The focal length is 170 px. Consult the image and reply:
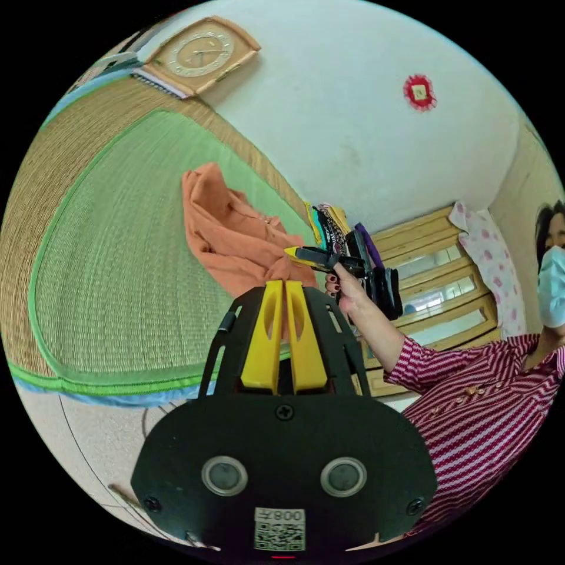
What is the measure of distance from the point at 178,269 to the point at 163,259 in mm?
31

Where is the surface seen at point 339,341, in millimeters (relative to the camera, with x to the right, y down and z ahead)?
(27, 26, 78)

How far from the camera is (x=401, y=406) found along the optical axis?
1151 millimetres

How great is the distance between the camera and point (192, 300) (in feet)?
0.791

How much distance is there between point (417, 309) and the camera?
1.342m

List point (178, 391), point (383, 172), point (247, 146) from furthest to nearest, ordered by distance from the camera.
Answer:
point (383, 172)
point (247, 146)
point (178, 391)

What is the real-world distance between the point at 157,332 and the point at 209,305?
0.100 meters

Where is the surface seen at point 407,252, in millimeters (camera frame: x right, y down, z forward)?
(1251, -368, 1410)

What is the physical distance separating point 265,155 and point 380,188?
2.960 feet

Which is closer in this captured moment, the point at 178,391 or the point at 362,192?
the point at 178,391

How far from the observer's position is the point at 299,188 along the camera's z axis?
999 mm

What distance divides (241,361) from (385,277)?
1.225m

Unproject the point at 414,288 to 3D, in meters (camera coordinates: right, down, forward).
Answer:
(1.299, -0.001, 1.384)

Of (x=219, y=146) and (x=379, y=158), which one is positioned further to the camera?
(x=379, y=158)

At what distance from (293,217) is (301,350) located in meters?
0.809

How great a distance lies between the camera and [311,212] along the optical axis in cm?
107.3

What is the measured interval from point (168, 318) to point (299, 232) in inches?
27.72

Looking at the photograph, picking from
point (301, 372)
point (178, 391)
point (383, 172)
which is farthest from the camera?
point (383, 172)

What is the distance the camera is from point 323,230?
40.59 inches

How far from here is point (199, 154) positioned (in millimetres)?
331

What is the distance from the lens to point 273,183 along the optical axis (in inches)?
27.55

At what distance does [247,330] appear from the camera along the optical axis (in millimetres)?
84

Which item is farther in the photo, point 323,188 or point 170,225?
point 323,188
